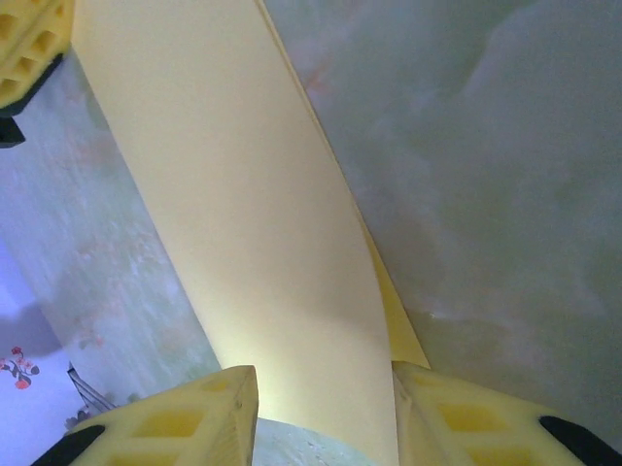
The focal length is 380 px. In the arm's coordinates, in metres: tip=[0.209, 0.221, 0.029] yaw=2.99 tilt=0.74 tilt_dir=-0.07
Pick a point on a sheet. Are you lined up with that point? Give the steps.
Sheet: pixel (243, 223)
Where the gripper would land if lowered straight down: (363, 341)
Error right in the image ≈ -0.046 m
Error up in the image ≈ 0.023 m
Image right, in the arm's axes = (cos(yaw), sin(yaw)) = (cos(2.99), sin(2.99)) = (-0.989, 0.151)
Image up, in the arm's axes = (-sin(yaw), cos(yaw)) = (-0.151, -0.989)
Move = error right * image right + error up * image up = -0.046 * (-0.989, 0.151) + 0.023 * (-0.151, -0.989) = (0.042, -0.030) m
Goal = tip + move = (0.209, 0.221) + (0.042, -0.030) = (0.251, 0.191) m
Distance to move = sqrt(0.042^2 + (-0.030)^2) = 0.052 m
Lined up (within 0.02 m)? 0.052 >= 0.02, so no
